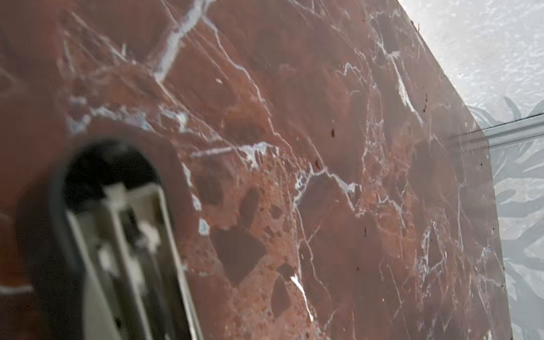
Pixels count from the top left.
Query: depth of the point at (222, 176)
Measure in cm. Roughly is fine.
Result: about 15cm
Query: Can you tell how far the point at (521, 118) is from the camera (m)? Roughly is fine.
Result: about 0.70m
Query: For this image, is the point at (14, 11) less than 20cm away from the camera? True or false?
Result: true
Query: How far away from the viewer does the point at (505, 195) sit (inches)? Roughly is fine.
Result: about 28in
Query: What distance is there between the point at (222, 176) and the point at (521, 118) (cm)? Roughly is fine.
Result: about 76cm
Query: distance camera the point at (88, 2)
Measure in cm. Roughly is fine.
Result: about 12cm
